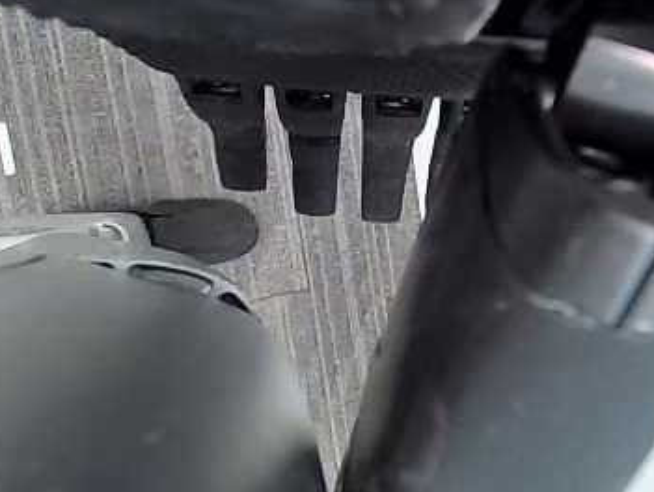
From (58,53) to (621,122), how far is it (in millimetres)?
638

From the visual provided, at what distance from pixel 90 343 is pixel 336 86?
0.06 meters

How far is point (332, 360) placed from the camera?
0.70 metres

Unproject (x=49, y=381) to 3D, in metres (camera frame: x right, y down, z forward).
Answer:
(-0.031, 0.015, 0.069)

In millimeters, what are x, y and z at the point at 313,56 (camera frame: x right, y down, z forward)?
(-2, -32, 95)

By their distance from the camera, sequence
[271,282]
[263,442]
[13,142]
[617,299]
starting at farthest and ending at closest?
[271,282] > [13,142] > [263,442] > [617,299]

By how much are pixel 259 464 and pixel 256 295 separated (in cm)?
59.5

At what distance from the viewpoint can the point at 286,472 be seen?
0.08m

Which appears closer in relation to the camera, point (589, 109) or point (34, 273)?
point (589, 109)

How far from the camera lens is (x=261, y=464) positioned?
0.08 meters

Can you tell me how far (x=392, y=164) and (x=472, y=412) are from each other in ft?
0.35

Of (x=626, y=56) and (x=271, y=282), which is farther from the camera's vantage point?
(x=271, y=282)

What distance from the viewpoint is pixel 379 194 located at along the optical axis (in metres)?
0.18

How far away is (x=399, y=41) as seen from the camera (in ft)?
0.20

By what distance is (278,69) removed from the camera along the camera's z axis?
9.9cm

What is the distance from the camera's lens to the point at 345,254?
69.5cm

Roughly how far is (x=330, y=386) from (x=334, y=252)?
0.17 m

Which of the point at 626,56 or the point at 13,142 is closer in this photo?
the point at 626,56

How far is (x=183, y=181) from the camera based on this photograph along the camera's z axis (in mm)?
637

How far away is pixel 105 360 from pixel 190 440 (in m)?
0.01

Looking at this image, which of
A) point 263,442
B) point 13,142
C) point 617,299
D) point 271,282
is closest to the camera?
point 617,299

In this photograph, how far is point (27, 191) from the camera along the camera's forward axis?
1.952 ft

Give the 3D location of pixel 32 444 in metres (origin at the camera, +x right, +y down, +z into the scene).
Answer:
(-0.028, 0.019, 0.060)
